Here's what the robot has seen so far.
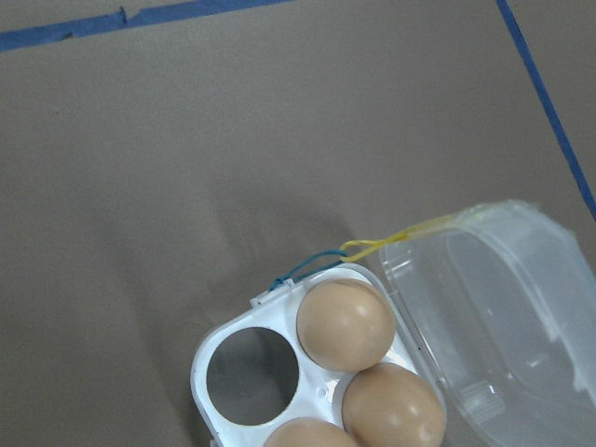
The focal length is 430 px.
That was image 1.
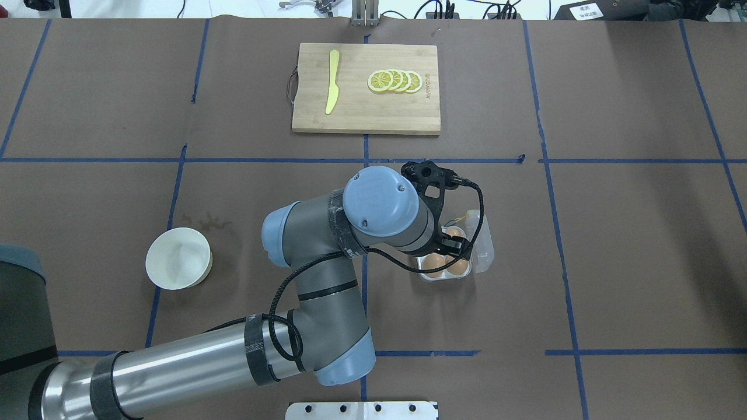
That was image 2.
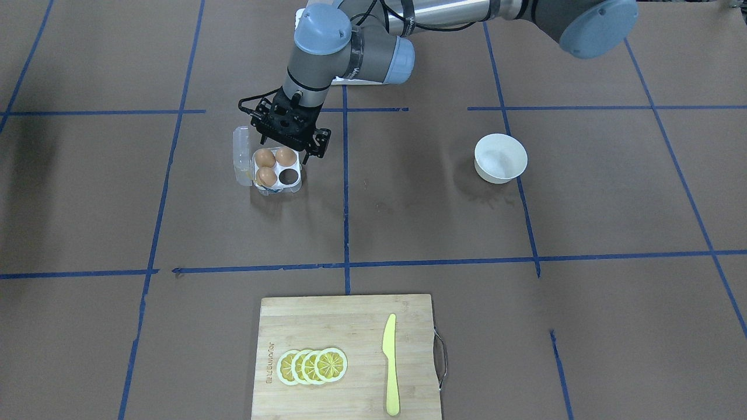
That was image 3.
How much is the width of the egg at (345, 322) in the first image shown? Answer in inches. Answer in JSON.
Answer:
{"result_in": 1.7}
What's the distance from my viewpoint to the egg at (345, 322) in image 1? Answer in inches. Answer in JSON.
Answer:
{"result_in": 7.3}
